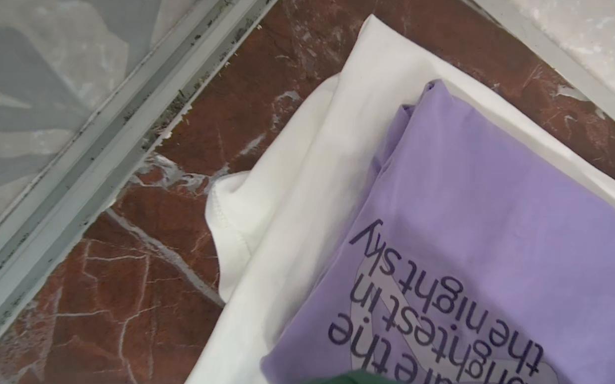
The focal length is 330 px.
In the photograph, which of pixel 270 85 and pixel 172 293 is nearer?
pixel 172 293

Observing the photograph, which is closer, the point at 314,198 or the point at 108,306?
the point at 314,198

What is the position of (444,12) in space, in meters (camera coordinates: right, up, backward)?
(0.109, 0.131, -0.261)

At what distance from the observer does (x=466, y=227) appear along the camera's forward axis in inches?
7.08

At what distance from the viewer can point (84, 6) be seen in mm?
239

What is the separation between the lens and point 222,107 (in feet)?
0.787

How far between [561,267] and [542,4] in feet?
0.718

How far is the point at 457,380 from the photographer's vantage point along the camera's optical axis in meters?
0.158

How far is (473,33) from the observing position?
25.8 cm

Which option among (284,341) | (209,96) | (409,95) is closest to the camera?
(284,341)

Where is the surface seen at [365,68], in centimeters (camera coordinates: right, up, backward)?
(3.7, 7.0, -20.7)

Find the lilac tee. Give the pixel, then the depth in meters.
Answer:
(506, 237), 0.178 meters

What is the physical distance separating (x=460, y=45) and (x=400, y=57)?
0.079 m

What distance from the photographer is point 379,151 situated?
193mm

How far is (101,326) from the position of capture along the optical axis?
212mm

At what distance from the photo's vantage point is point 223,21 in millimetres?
277

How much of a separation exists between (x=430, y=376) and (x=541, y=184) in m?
0.125

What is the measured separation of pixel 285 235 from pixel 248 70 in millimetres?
119
